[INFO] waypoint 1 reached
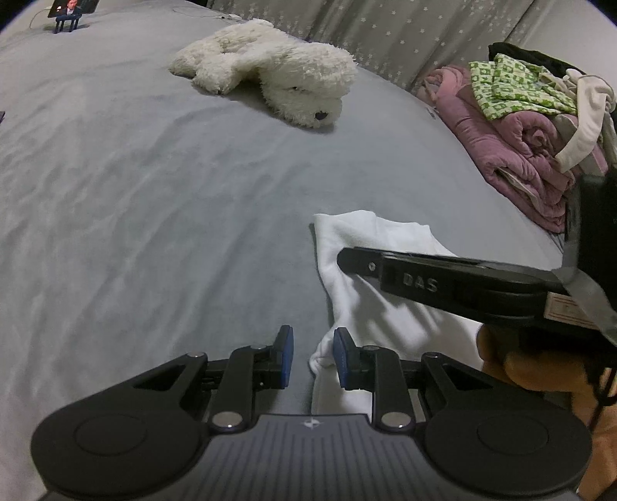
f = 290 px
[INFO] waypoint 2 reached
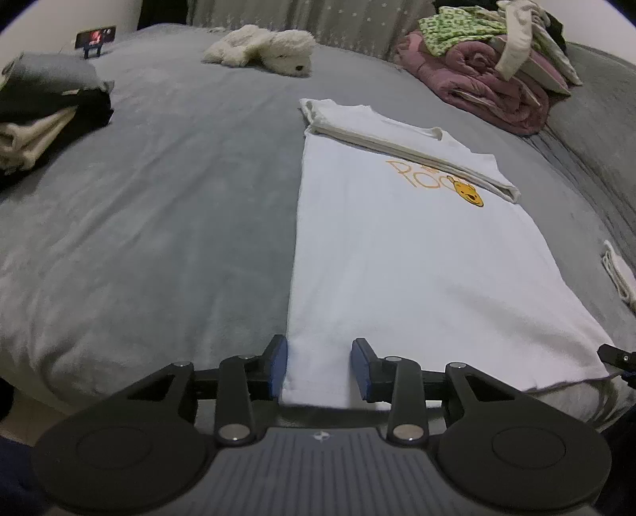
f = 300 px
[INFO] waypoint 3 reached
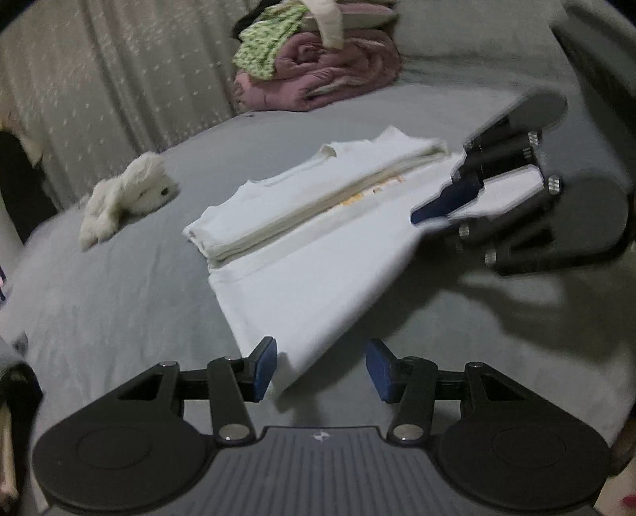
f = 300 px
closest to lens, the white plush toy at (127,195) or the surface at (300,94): the white plush toy at (127,195)
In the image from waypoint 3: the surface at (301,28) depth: 81.7 cm
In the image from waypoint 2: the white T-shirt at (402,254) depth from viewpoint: 23.7 cm
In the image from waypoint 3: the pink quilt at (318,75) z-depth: 89.0 cm
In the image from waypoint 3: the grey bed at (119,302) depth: 30.4 cm
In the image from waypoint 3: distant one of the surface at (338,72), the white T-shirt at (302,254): the surface at (338,72)
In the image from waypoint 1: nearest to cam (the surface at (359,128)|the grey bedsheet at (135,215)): the grey bedsheet at (135,215)
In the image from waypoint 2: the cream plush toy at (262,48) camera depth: 51.8 cm
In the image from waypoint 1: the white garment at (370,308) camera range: 19.2 cm
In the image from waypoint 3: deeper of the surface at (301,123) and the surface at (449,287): the surface at (301,123)
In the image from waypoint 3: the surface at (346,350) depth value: 18.6 cm
